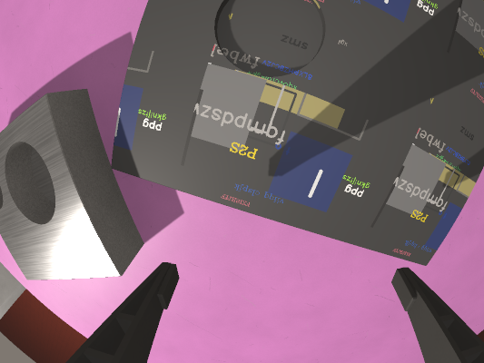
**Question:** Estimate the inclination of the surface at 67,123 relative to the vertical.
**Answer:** 0°

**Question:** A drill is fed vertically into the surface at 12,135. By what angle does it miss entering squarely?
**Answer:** 0°

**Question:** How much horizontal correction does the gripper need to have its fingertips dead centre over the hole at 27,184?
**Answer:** 14.1 centimeters

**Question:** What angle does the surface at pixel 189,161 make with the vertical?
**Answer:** 90°

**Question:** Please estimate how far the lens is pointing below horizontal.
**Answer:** 69°

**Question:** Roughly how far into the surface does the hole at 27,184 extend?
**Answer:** 2.4 centimeters

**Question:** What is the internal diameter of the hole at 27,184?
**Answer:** 4.8 centimeters

